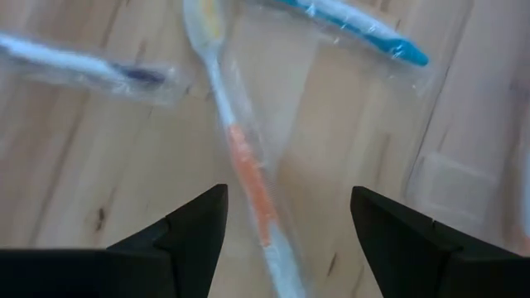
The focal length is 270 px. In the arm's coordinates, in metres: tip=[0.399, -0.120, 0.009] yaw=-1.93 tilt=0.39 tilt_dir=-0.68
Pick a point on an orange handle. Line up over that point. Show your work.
Orange handle: at (248, 186)
Where the gripper would land: (282, 189)
Gap right in the picture ≈ -0.017 m
Gap up in the picture ≈ 0.001 m
Picture right, in the arm's axes = (cos(yaw), sin(yaw)) = (cos(-1.93), sin(-1.93)) = (-0.352, -0.936)
Picture up, in the arm's axes = (-sin(yaw), cos(yaw)) = (0.936, -0.352)
Move = gap right × picture right + gap up × picture up = -0.017 × (-0.352, -0.936) + 0.001 × (0.936, -0.352) = (0.007, 0.016) m
Target = tip + move = (0.399, -0.120) + (0.007, 0.016) = (0.406, -0.104) m
Length of the move = √(0.007² + 0.016²) = 0.017 m
Lined up before moving (within 0.02 m)? 0.017 < 0.02, so yes
